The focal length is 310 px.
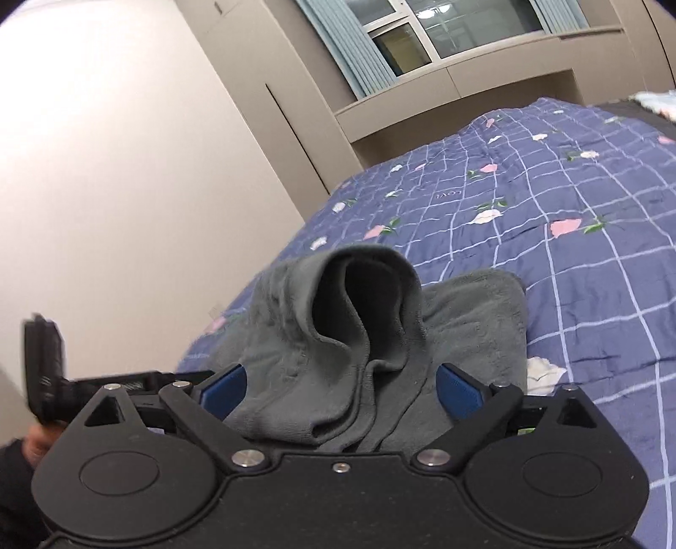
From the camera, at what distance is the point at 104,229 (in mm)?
1019

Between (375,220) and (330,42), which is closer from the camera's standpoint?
(375,220)

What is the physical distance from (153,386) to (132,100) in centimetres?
167.7

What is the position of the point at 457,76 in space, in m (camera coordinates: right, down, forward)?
(0.597, -1.112, 1.289)

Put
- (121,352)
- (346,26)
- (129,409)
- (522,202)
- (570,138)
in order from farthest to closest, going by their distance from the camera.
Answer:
(346,26) → (121,352) → (570,138) → (522,202) → (129,409)

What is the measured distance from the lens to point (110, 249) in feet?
3.394

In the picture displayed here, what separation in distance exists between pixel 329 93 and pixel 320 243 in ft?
4.783

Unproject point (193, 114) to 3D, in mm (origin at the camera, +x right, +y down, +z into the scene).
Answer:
(-857, -1012, 1467)

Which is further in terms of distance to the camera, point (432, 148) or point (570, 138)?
point (432, 148)

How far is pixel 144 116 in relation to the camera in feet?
3.909

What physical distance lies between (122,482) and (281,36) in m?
2.067

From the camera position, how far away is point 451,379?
119 mm

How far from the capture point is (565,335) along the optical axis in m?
0.191

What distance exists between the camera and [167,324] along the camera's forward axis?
3.975 feet

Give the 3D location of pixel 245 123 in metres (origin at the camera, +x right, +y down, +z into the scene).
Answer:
(-0.641, -1.106, 1.810)

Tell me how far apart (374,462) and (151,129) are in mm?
1746

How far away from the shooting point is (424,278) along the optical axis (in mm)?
383

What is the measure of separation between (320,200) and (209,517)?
2.078m

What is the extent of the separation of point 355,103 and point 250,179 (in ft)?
2.542

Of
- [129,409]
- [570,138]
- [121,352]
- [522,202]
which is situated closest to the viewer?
[129,409]

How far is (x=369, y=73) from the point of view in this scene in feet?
5.793

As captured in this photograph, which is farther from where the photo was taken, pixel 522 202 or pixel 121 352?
pixel 121 352

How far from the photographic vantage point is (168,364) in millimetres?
1172
